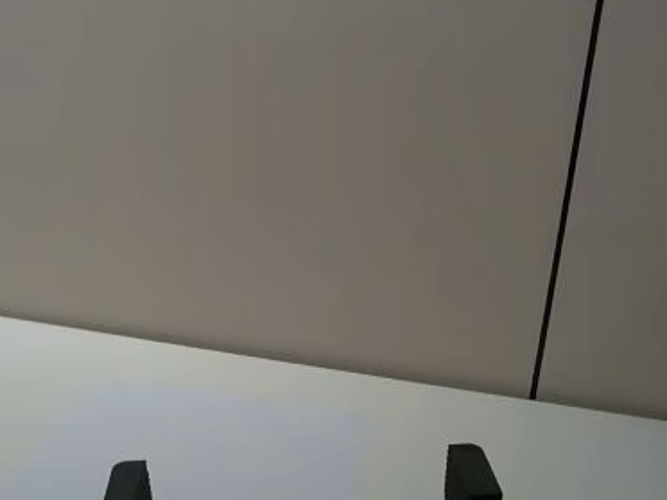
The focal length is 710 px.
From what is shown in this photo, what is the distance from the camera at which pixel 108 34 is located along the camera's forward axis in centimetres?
52.3

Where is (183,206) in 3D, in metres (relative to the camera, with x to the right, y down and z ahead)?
(-0.118, -0.034, 0.553)

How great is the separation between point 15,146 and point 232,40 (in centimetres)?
21.2

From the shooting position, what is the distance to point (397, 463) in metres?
0.448

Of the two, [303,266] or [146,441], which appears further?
[303,266]

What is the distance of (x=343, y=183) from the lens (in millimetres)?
519

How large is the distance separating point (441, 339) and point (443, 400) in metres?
0.046

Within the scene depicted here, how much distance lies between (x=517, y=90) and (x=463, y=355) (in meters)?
0.196

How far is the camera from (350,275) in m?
0.540

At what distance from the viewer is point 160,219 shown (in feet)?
1.844

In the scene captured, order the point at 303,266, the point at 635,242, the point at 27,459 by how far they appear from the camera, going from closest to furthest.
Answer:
the point at 27,459
the point at 635,242
the point at 303,266

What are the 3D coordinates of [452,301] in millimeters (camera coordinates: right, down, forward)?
(87, 39, 529)

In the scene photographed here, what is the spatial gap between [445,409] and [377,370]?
7.1 centimetres

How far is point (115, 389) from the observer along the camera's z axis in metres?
0.513

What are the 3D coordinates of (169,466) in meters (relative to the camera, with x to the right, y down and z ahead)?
(-0.104, 0.137, 0.432)

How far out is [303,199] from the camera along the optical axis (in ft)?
1.739

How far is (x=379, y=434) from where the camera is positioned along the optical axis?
0.477 m

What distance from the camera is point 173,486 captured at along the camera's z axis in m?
0.414

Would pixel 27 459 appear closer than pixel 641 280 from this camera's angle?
Yes

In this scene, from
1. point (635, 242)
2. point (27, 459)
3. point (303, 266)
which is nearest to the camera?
point (27, 459)

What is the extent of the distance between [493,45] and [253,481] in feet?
1.032

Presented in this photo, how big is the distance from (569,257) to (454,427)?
14.2 cm
